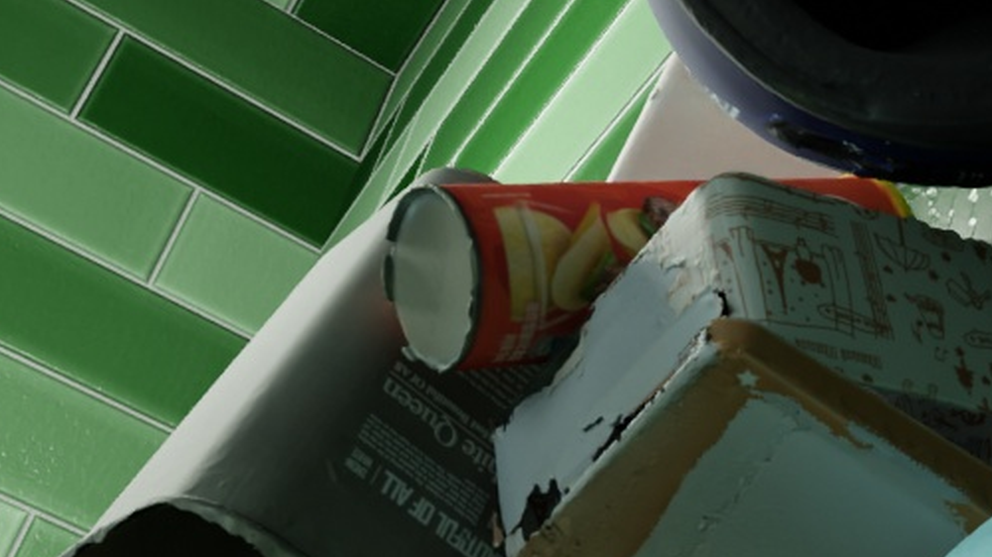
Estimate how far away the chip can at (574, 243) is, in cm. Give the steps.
Edge pixels: (393, 216), (908, 213)
True span across the line of sight ~ 20.2 cm
Apparent span = sqrt((908 - 393)**2 + (216 - 213)**2) = 515 px
Focal length ~ 1820 px
Depth = focal length * true span / apparent span = 1820 * 20.2 / 515 = 71.4 cm
